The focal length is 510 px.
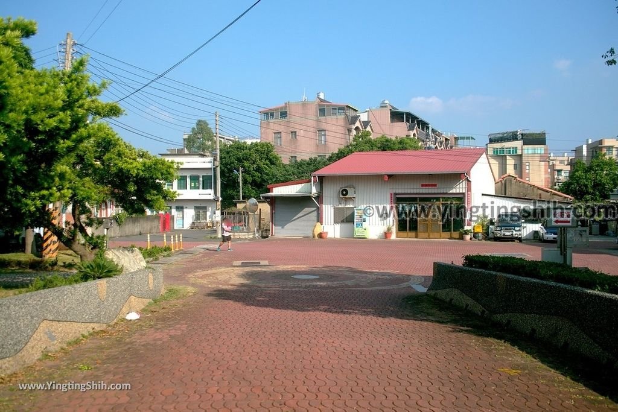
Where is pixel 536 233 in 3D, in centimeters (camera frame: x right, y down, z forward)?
(1457, 178, 3262)

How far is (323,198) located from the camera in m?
35.8

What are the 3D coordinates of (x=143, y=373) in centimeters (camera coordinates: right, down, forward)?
(-198, 200, 607)

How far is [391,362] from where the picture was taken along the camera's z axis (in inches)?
256

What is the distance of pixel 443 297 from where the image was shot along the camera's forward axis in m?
11.0

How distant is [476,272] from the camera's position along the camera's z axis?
31.3 ft

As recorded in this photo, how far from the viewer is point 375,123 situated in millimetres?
69000

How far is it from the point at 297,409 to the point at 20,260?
1572 cm

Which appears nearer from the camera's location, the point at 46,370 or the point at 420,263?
the point at 46,370

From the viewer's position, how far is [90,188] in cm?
1183

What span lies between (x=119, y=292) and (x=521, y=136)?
8011 centimetres

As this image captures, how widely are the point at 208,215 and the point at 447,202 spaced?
32310mm

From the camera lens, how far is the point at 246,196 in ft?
186

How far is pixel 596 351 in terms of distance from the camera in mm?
6109

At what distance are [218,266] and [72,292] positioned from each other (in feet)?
35.0

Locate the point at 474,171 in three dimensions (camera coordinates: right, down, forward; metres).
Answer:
(10.86, -2.30, 33.47)

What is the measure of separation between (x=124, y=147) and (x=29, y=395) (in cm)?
876

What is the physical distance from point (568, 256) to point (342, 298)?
472 centimetres

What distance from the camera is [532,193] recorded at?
44781 millimetres

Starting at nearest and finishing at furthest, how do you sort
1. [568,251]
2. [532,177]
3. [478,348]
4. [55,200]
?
[478,348] < [55,200] < [568,251] < [532,177]

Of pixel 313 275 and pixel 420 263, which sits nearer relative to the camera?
pixel 313 275

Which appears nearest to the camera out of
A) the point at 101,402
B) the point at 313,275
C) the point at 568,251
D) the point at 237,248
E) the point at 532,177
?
the point at 101,402
